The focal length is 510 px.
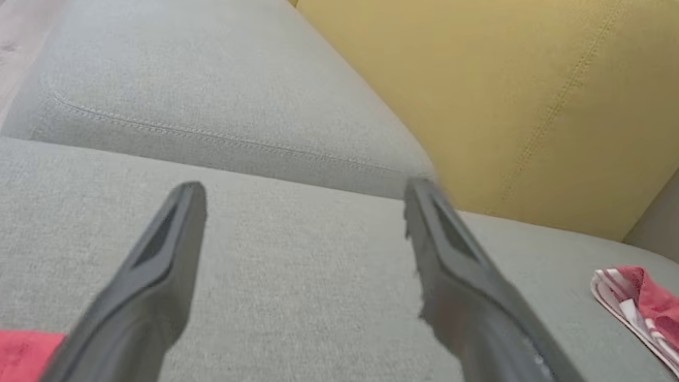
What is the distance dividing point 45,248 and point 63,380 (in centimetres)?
24.0

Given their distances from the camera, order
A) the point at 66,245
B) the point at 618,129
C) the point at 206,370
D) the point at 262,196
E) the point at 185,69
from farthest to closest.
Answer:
the point at 618,129, the point at 185,69, the point at 262,196, the point at 66,245, the point at 206,370

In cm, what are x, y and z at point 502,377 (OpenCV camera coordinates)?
(2.1, 2.4, 6.8)

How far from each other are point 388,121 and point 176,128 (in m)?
0.351

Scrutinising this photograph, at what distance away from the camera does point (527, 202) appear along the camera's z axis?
2.364ft

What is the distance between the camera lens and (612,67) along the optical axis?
63.5 cm

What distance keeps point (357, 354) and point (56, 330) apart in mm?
155

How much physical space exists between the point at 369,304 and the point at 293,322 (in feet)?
0.194

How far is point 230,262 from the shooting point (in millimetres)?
314

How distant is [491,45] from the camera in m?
0.748

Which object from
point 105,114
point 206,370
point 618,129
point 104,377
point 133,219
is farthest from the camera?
point 618,129

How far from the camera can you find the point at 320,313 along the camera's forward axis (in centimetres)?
30.4

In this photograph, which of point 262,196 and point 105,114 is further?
point 105,114

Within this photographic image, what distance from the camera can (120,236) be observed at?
0.298 m

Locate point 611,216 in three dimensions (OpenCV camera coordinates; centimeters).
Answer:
(40.4, 3.7, 78.3)

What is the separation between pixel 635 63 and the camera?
636 millimetres

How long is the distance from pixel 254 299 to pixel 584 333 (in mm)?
256

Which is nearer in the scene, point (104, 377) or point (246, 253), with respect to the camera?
point (104, 377)

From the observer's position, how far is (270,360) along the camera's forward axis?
26.1 cm

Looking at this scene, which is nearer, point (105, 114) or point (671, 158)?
point (105, 114)

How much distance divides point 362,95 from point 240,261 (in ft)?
1.838

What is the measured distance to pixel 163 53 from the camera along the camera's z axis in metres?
0.634

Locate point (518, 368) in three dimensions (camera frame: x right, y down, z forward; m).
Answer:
(0.023, 0.022, 0.067)
